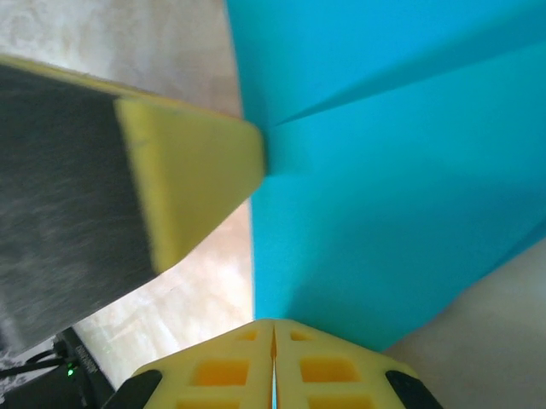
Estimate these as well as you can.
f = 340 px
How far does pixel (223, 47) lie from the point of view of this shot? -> approx. 3.8 inches
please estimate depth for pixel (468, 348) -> approx. 2.6 inches
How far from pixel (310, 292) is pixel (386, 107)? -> approx. 2.0 inches
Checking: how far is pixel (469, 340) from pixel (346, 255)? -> approx. 1.2 inches
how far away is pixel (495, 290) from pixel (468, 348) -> approx. 0.6 inches
